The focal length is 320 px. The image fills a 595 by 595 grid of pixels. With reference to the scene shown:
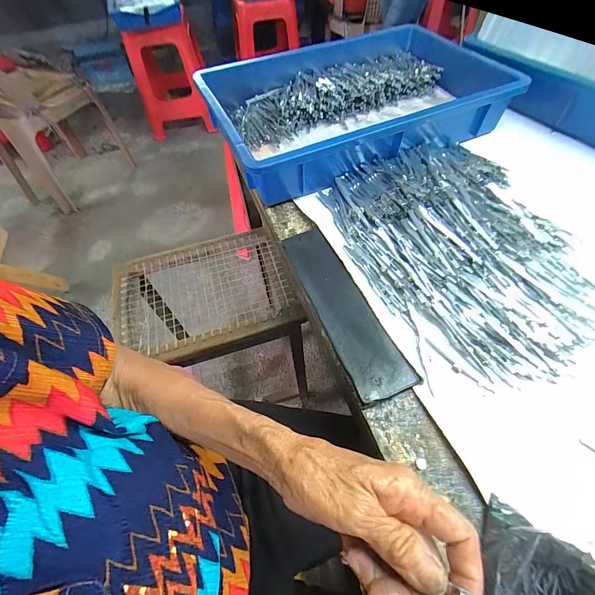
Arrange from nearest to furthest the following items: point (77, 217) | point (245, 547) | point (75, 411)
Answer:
point (75, 411) → point (245, 547) → point (77, 217)

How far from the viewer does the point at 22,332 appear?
7.67 inches

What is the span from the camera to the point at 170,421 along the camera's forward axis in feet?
0.868

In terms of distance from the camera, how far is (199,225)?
139.7cm

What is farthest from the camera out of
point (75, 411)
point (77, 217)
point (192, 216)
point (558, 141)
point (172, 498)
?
point (77, 217)

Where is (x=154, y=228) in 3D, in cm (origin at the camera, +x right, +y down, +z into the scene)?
(-66.5, -32.1, 148.2)

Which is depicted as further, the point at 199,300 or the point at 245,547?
the point at 199,300

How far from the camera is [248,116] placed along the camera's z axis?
535 mm

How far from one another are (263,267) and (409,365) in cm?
38.6

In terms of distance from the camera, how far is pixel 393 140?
42.0 cm

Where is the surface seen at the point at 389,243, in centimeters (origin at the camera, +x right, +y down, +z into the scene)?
(10.6, -6.2, 36.7)

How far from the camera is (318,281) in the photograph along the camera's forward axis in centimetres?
34.7

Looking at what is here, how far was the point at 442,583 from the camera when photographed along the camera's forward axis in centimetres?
15.8

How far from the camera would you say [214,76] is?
578 mm

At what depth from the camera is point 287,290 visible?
1.906 feet

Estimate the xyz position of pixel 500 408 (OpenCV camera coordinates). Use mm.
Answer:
(175, 96, 276)

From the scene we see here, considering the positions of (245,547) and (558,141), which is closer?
(245,547)

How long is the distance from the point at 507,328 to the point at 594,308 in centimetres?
10.1

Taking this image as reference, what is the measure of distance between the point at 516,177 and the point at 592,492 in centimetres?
50.2

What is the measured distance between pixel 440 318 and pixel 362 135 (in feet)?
0.791

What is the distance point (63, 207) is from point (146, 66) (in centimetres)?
102.4

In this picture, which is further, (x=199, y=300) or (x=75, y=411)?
(x=199, y=300)

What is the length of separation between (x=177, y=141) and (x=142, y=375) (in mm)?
2324
